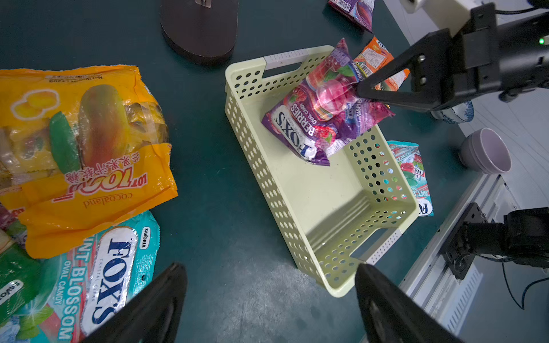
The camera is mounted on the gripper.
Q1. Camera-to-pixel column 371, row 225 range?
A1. The depth is 31.2 centimeters.

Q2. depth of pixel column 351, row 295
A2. It's about 31.3 centimeters away.

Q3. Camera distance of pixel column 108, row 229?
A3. I'd estimate 20.5 centimeters.

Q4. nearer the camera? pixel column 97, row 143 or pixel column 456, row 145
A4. Pixel column 97, row 143 is in front.

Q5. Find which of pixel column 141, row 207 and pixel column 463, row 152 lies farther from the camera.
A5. It's pixel column 463, row 152.

